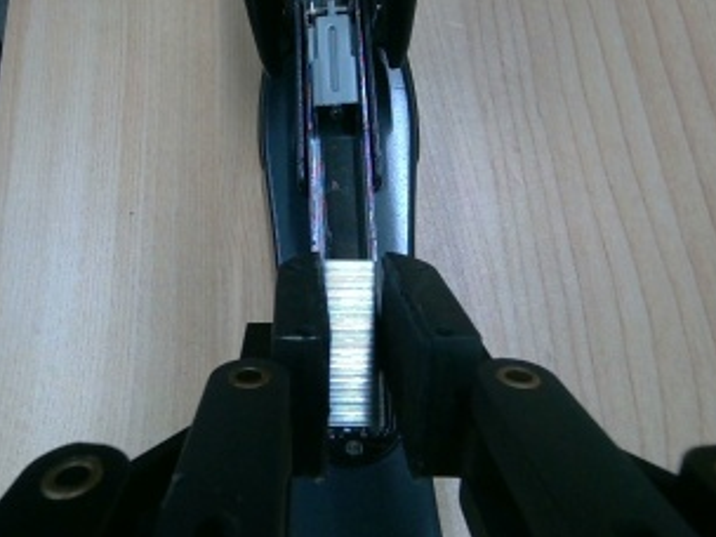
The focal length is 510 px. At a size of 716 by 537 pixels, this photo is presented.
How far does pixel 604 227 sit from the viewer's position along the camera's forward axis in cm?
17.4

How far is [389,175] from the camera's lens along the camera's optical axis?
0.156 m

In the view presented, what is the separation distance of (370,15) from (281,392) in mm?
120

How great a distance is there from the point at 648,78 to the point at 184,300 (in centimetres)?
17.8

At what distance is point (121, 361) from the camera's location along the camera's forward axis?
161mm

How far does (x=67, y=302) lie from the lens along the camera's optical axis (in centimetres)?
16.6

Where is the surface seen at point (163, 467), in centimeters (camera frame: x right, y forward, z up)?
(-2.5, 6.3, -2.5)

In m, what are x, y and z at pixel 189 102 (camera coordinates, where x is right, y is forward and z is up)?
(-0.063, 0.186, 0.063)

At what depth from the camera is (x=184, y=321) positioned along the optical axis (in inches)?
6.48

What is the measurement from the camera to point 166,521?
0.046 meters

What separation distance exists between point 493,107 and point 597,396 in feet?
0.333

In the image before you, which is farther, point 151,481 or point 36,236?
point 36,236

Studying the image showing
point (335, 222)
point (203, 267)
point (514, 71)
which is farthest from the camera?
point (514, 71)

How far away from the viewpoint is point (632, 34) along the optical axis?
0.636ft

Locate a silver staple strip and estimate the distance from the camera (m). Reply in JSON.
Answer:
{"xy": [352, 335], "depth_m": 0.099}

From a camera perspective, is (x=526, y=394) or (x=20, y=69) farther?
(x=20, y=69)

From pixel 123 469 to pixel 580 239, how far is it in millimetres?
156

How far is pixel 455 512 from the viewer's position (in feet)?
0.480
